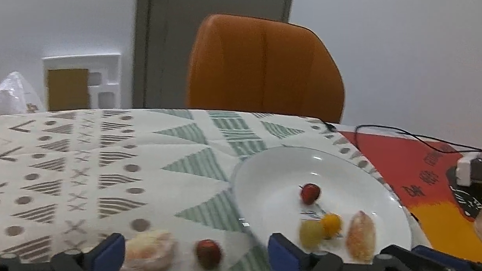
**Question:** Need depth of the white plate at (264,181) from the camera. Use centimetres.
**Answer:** 32.4

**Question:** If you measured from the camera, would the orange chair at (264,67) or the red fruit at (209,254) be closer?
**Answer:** red fruit

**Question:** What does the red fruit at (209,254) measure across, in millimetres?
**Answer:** 21

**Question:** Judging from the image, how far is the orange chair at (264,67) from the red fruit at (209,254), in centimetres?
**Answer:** 65.2

